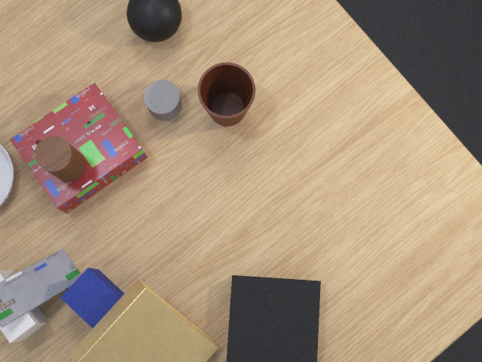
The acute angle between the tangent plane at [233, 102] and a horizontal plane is 0 degrees.
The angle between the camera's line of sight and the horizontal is 81 degrees.
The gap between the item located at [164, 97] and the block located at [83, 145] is 34 millimetres.
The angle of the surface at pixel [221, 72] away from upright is 8 degrees.
